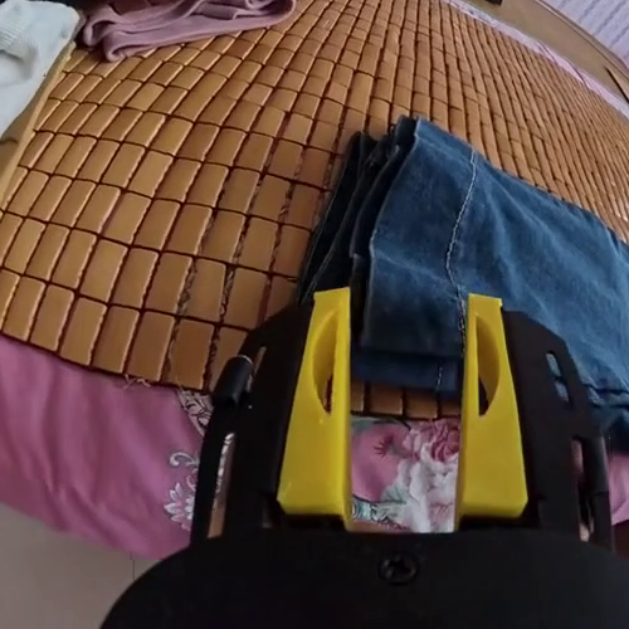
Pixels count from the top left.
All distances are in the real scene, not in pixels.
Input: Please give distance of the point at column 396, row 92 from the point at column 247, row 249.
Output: 317mm
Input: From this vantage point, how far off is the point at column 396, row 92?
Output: 410mm
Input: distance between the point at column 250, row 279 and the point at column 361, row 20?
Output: 516mm
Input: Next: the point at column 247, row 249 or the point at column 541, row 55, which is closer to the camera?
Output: the point at column 247, row 249
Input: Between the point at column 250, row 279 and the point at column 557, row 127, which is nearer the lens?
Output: the point at column 250, row 279
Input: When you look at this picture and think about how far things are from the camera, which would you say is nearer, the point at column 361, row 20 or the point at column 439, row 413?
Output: the point at column 439, row 413
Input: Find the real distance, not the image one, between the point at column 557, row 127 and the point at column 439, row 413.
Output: 622mm
